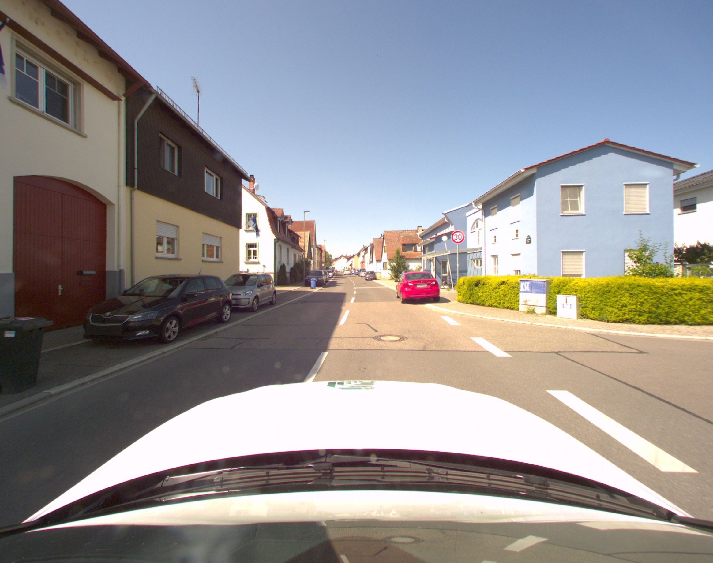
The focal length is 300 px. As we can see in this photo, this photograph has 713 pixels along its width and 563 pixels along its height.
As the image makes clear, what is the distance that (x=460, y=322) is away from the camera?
888 centimetres

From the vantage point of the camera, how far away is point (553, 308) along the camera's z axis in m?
9.35

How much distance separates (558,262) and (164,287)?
14669 millimetres

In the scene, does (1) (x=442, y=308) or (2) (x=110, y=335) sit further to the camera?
(1) (x=442, y=308)

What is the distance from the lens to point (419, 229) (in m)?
46.6

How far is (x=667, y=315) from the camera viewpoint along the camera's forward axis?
25.4 ft

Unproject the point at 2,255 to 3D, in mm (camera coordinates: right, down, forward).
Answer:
(-7195, -531, 5788)

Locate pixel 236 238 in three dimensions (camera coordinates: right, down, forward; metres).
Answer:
(-7.45, -2.62, 18.00)

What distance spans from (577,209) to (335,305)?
11313 millimetres

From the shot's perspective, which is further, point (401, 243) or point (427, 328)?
point (401, 243)

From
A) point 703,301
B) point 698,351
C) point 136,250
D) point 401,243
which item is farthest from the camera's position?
point 401,243

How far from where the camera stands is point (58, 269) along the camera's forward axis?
7.20 meters

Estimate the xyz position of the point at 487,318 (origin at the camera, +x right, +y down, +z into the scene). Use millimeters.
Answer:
(3965, 1112, 9213)

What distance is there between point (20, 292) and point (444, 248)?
22.3 m

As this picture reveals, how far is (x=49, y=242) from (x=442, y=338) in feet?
31.6

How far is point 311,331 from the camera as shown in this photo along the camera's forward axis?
759 cm

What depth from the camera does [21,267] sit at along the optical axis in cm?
638

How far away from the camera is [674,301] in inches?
303

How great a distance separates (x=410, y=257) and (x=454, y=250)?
21679mm

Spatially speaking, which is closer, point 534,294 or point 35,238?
point 35,238

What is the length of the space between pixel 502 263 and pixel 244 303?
13.2 metres

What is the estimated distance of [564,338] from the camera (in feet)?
22.1

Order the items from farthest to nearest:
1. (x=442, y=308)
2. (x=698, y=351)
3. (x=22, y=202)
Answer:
(x=442, y=308) > (x=22, y=202) > (x=698, y=351)
